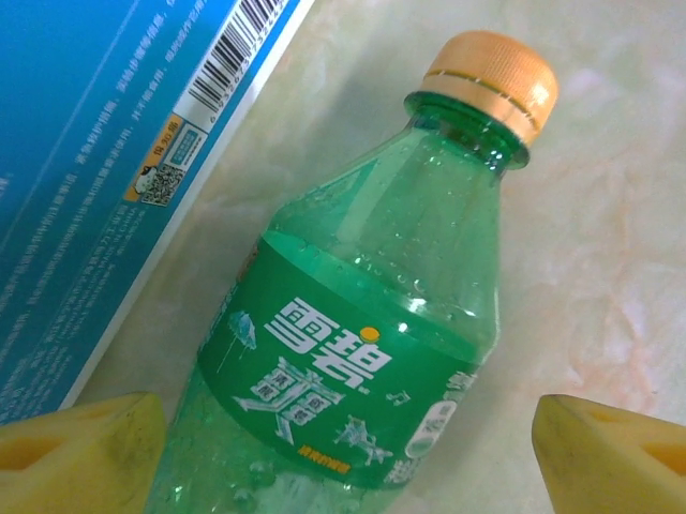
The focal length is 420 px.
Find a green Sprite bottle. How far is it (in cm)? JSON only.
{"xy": [351, 337], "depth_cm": 7.6}
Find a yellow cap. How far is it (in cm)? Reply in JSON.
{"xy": [482, 69], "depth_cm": 8.8}
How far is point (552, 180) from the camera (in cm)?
12.6
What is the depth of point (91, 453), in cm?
6.5
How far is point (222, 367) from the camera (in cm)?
8.4
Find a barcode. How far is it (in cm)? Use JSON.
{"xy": [253, 16], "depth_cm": 11.0}
